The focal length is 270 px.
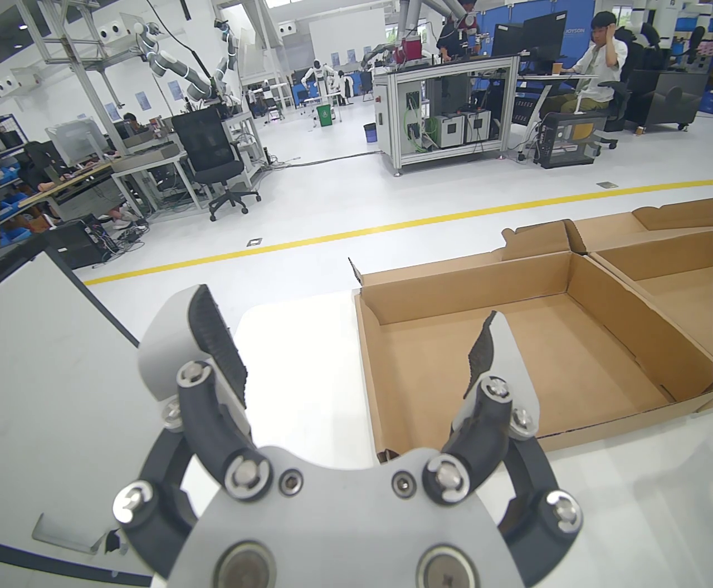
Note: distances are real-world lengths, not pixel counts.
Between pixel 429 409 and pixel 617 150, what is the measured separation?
12.687ft

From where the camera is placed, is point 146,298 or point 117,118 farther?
point 117,118

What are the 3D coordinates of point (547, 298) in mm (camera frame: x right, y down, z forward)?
(300, 1, 388)

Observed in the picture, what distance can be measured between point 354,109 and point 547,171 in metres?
4.518

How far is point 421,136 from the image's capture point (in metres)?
2.790

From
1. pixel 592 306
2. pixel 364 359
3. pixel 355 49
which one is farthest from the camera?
pixel 355 49

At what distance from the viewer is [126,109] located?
3476mm

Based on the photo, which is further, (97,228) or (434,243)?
(97,228)

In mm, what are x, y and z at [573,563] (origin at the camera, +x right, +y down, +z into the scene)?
(176, 207, 179)

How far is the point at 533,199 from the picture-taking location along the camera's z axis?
6.640 feet

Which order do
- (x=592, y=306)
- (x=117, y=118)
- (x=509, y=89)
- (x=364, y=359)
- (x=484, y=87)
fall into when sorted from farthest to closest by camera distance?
(x=117, y=118) → (x=484, y=87) → (x=509, y=89) → (x=592, y=306) → (x=364, y=359)

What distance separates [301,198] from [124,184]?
2.219 metres

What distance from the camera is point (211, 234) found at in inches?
100.66

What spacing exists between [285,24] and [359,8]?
153.5 centimetres

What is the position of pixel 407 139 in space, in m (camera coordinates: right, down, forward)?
(0.634, -1.661, 2.750)

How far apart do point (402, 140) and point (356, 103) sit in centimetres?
395.0

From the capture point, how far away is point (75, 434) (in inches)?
14.86

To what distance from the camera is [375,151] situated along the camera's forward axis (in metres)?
3.616

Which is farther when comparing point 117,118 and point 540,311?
point 117,118

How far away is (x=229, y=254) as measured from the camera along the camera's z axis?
86.14 inches

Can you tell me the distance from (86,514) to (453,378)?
0.565 metres

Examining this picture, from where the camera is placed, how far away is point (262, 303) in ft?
5.387

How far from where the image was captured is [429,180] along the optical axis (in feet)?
8.468
